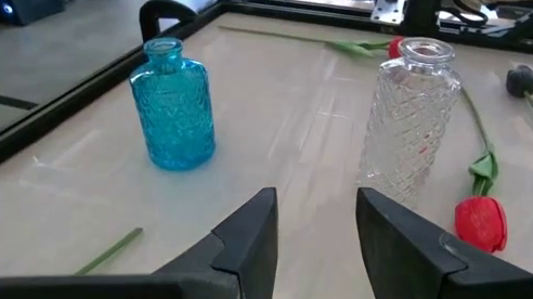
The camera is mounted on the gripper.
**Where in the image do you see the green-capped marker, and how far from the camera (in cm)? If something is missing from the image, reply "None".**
None

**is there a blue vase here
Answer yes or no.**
yes

